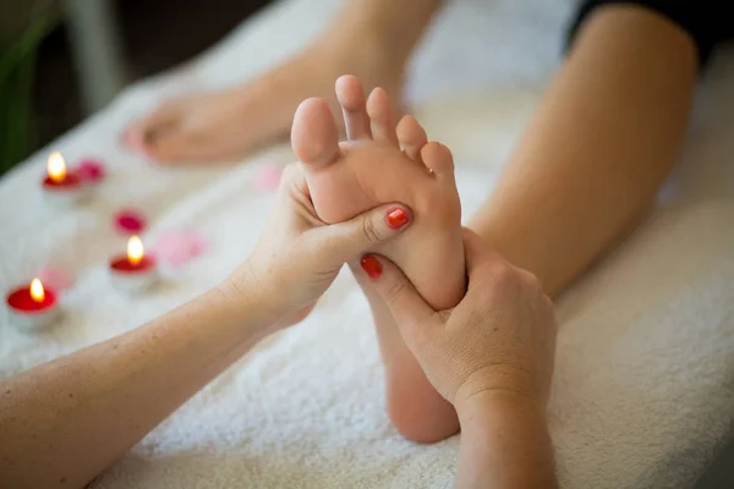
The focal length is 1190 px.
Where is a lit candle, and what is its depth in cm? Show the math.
Position in the image: (133, 268)
Edge pixels: (131, 291), (136, 236)
Size in pixels = √((136 − 131)² + (291 − 236)²) = 55 px
Actual size ≈ 4.0 cm
Depth = focal length × actual size ÷ size in pixels = 1190 × 4.0 ÷ 55 = 86.5 cm
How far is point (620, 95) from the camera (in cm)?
84.9
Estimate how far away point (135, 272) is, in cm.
85.4
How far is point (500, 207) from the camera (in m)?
0.78
